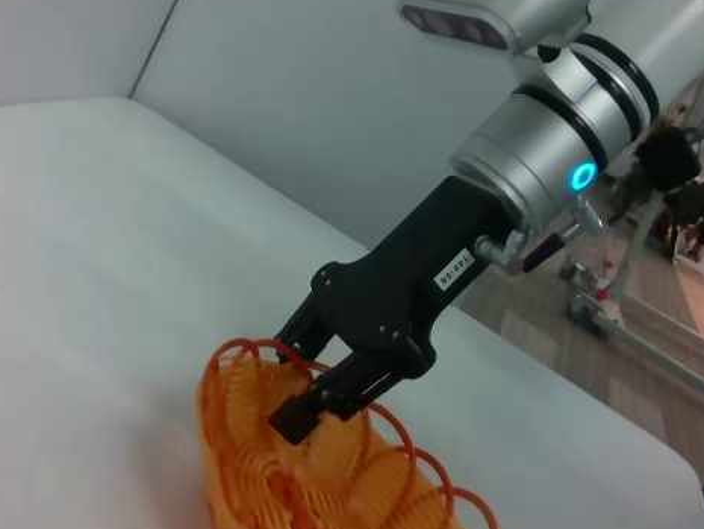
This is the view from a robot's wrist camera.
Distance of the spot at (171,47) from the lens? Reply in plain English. The camera is 79.2 centimeters from the spot at (171,47).
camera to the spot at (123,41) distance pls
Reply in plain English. It's roughly 72.6 centimeters from the lens.
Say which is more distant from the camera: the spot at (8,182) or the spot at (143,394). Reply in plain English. The spot at (8,182), it's more distant.
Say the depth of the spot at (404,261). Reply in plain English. It's 34.7 centimeters away.
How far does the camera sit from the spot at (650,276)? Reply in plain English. 461.7 centimeters, roughly.
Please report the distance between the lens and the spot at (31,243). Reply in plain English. Depth: 48.9 centimeters.
